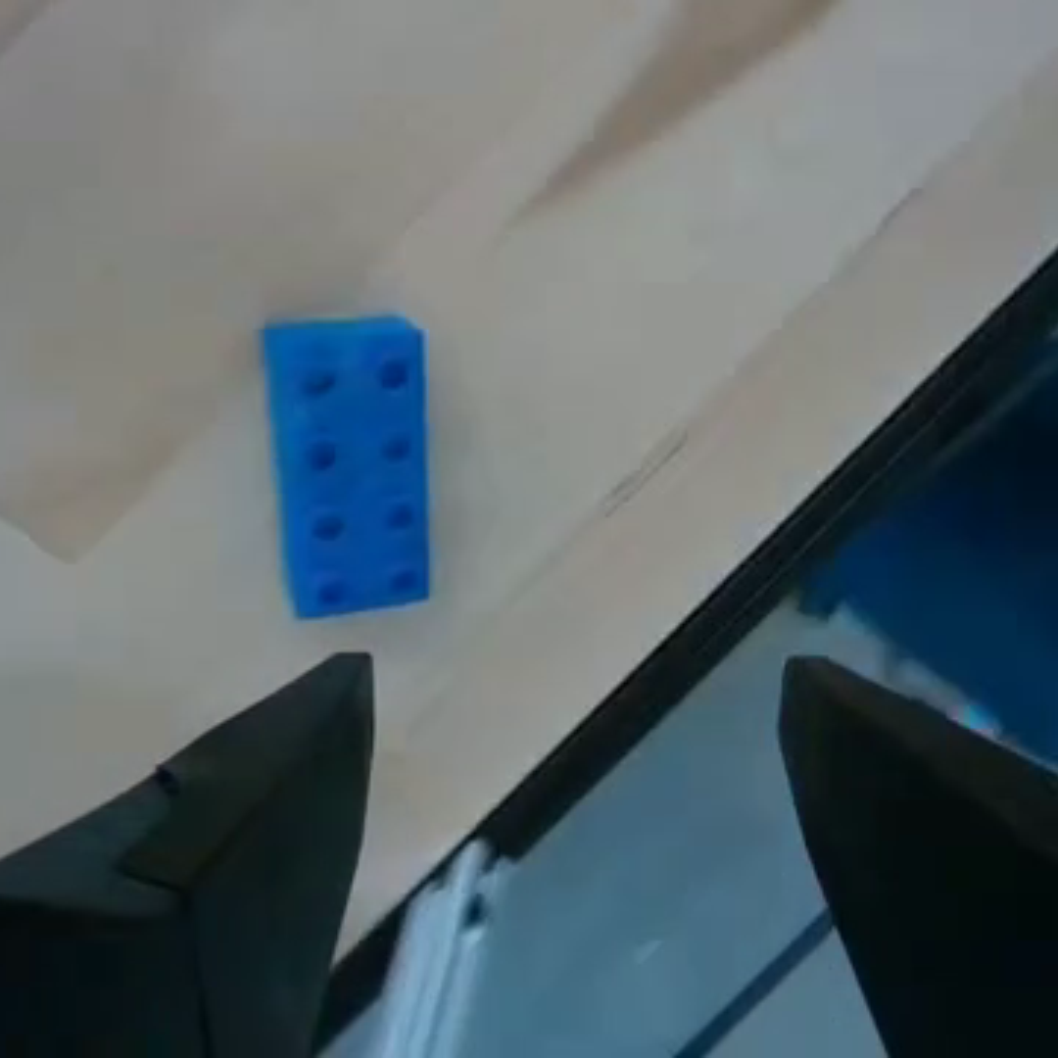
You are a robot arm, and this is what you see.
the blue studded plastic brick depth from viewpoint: 7.8 inches.
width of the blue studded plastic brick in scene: 1.2 inches.
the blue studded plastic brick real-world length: 2.5 inches.
